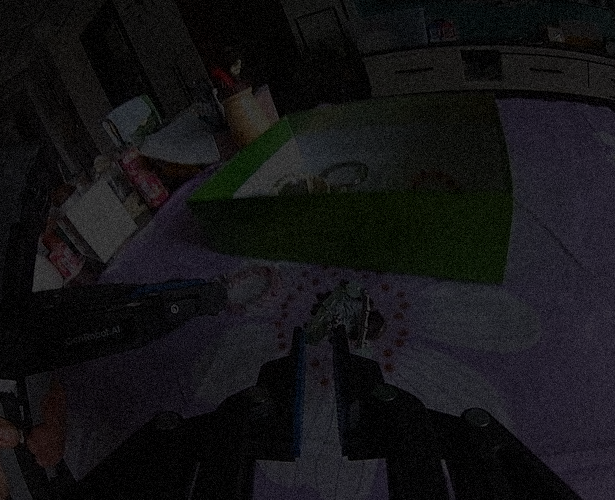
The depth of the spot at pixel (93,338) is 9 centimetres.
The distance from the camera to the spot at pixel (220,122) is 55 centimetres.
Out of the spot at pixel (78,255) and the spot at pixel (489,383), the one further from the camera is the spot at pixel (78,255).
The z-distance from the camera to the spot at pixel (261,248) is 28 centimetres.
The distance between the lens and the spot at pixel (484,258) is 17 centimetres.
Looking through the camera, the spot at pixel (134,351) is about 25 centimetres away.
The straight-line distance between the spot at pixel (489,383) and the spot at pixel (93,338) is 19 centimetres.
